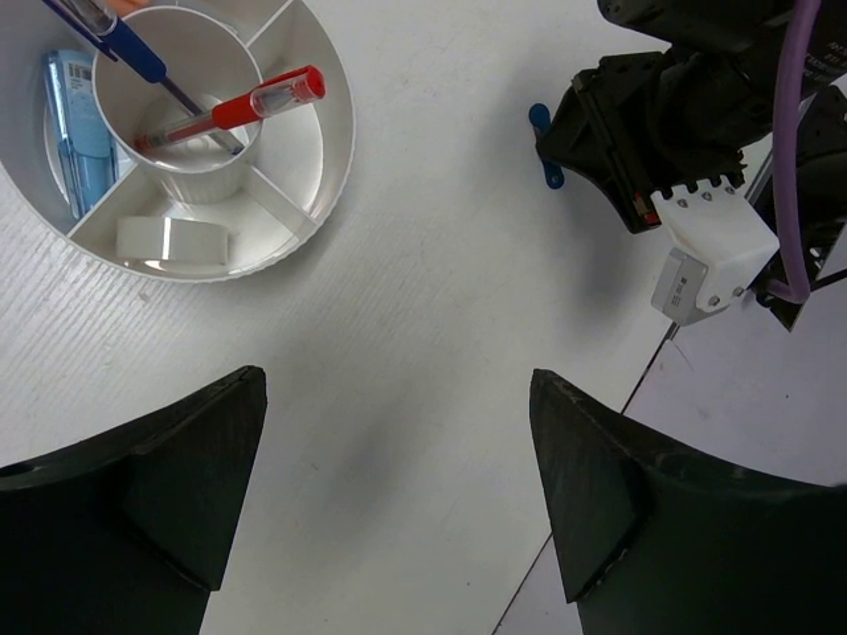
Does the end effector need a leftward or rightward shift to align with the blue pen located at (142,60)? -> left
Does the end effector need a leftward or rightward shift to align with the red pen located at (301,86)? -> left
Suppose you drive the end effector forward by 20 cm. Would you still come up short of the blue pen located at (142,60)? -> no
